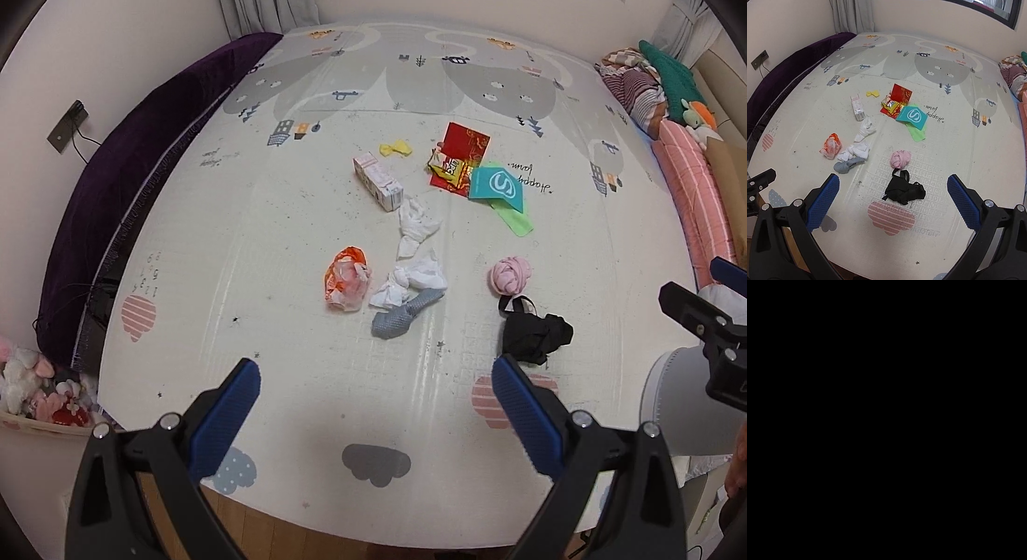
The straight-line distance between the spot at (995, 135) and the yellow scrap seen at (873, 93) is 0.650 meters.
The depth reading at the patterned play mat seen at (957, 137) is 0.497 meters.
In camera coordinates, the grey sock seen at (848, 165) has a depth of 0.450 meters.
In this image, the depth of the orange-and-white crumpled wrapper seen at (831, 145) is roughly 0.472 meters.
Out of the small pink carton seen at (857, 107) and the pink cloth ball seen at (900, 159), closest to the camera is the pink cloth ball.
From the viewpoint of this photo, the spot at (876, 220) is 0.386 meters away.
